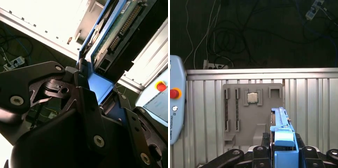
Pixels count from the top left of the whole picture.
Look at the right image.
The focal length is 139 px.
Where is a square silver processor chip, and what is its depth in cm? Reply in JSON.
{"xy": [252, 97], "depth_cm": 46.9}
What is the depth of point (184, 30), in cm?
131.2
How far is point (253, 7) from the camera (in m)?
1.308
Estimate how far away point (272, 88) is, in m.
0.452
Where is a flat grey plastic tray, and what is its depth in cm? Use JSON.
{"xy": [243, 119], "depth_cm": 48.0}
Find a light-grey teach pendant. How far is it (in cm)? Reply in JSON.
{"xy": [170, 115], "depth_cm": 44.9}
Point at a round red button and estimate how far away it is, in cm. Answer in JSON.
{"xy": [173, 93], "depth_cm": 42.9}
